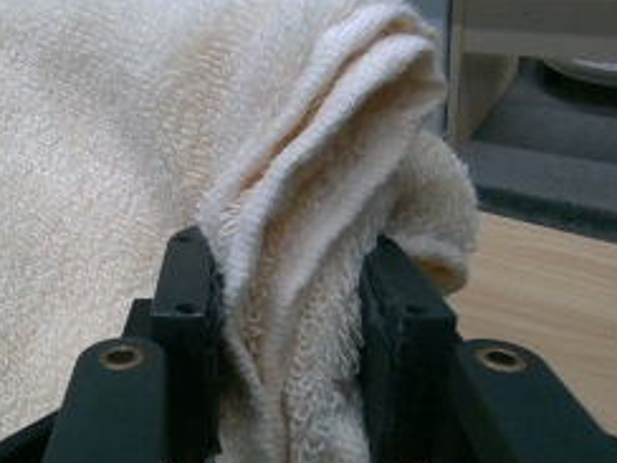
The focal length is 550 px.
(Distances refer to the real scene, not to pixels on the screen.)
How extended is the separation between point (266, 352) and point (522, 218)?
1432mm

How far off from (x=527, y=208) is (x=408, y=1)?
1.925 ft

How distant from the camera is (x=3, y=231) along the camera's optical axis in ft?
0.353

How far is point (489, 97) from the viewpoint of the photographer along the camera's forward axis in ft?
5.673

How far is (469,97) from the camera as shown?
5.115ft

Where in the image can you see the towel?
(8, 213)

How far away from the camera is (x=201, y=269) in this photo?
0.084m

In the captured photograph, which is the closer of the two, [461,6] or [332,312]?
[332,312]

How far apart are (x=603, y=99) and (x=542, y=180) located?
1.496 feet

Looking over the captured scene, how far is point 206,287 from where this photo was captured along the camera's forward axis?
0.079 meters

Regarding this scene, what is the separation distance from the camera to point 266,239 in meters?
0.088

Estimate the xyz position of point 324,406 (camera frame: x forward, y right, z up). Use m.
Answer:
(0.086, 0.002, -0.027)

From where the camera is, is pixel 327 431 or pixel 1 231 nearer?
pixel 327 431

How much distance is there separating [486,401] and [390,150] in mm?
40

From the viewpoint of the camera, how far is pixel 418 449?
0.082 meters

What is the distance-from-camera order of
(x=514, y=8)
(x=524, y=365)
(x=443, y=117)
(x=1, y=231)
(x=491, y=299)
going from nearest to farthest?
(x=524, y=365), (x=1, y=231), (x=491, y=299), (x=514, y=8), (x=443, y=117)

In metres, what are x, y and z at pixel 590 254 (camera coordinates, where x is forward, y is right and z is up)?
(0.444, 0.208, -0.017)

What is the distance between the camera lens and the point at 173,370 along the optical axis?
0.076 meters
